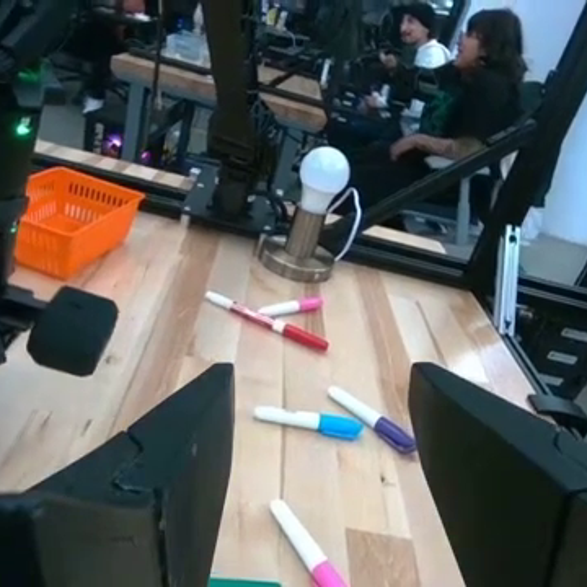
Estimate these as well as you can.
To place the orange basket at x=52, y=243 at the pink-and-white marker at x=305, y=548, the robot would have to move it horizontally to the right in the image.
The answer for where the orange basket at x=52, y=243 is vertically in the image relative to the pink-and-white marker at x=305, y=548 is up.
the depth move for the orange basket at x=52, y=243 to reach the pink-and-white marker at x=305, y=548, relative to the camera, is closer
